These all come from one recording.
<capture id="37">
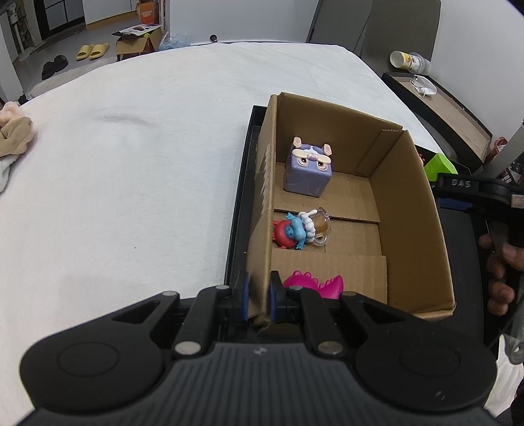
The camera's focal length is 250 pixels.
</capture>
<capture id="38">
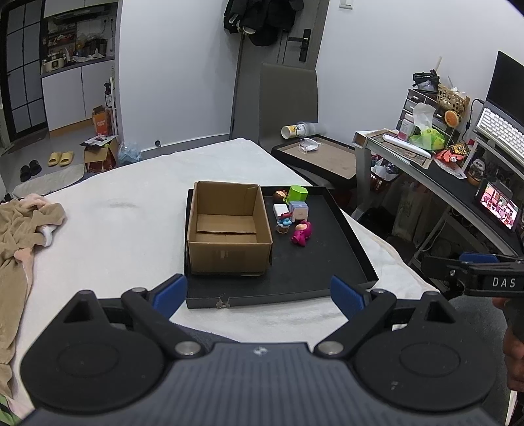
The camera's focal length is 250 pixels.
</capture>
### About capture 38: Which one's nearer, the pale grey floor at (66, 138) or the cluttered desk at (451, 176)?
In the depth comparison of the pale grey floor at (66, 138) and the cluttered desk at (451, 176), the closer one is the cluttered desk.

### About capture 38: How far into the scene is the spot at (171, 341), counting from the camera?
The spot at (171, 341) appears at a camera distance of 6.1 cm.

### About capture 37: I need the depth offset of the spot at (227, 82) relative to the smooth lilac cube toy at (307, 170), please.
The front-to-back separation from the smooth lilac cube toy at (307, 170) back to the spot at (227, 82) is 12.9 cm.

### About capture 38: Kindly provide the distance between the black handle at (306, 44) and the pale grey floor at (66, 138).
The distance from the black handle at (306, 44) to the pale grey floor at (66, 138) is 232.0 cm.

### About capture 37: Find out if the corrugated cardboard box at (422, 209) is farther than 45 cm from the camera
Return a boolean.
false

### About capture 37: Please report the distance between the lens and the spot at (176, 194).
The spot at (176, 194) has a depth from the camera of 25.0 cm.

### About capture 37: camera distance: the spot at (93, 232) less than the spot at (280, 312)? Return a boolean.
false

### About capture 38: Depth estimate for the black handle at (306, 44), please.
The camera's distance to the black handle at (306, 44) comes out to 107.5 cm.

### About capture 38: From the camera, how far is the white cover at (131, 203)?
The white cover at (131, 203) sits 60.3 cm from the camera.

